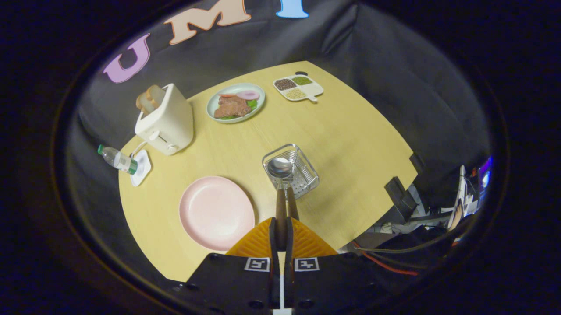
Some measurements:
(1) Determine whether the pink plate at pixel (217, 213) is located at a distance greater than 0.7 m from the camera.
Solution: no
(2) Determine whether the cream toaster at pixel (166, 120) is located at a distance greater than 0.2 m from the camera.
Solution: yes
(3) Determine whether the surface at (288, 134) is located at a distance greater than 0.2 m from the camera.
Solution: yes
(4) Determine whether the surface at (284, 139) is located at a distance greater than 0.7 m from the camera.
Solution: no
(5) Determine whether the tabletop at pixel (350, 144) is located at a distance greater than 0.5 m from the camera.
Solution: no
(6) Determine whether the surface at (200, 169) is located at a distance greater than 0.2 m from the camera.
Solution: yes
